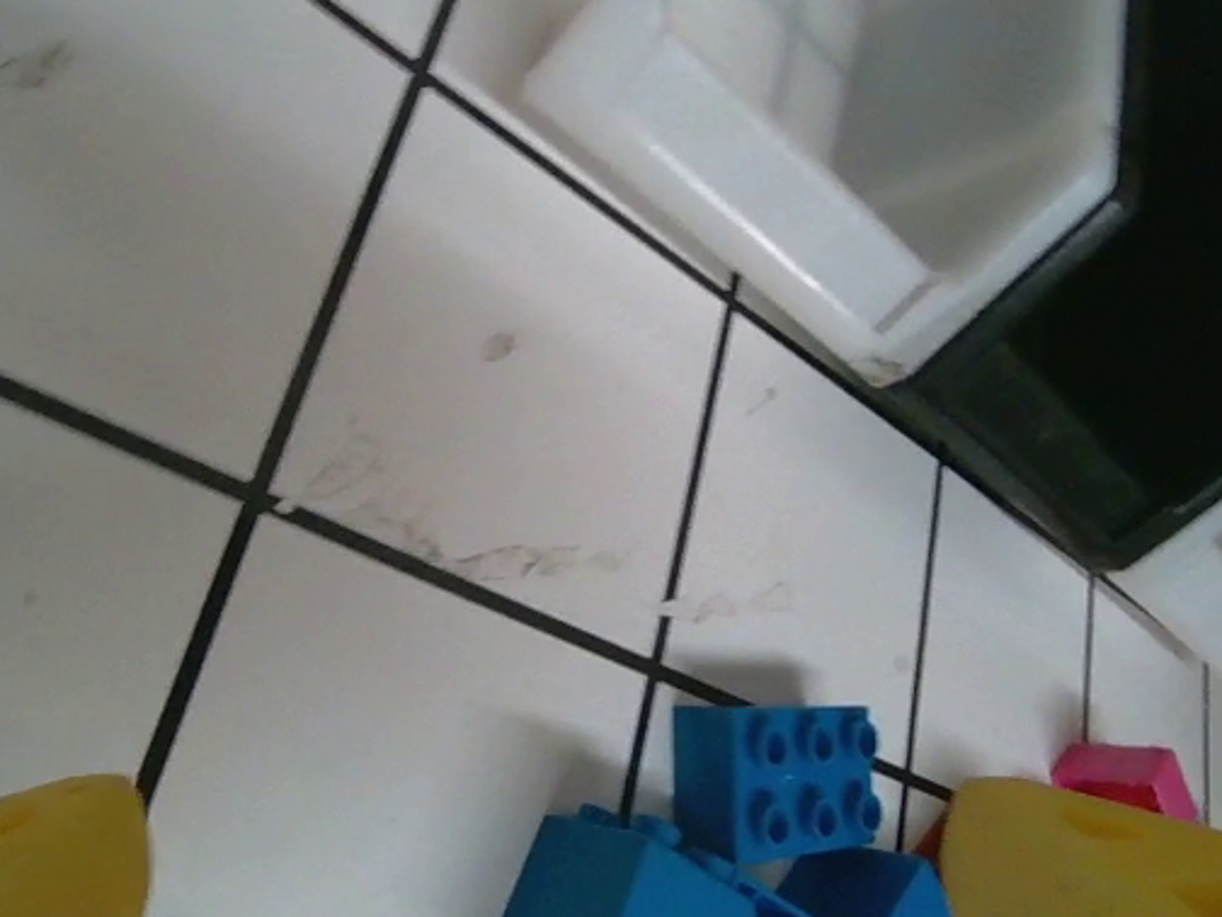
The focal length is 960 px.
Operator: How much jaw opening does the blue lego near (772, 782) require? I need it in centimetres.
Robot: 3.1
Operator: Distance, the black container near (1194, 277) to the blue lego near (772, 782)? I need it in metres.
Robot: 0.250
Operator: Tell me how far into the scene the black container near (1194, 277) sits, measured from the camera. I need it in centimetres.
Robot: 32.5
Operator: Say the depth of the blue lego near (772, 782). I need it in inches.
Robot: 8.1
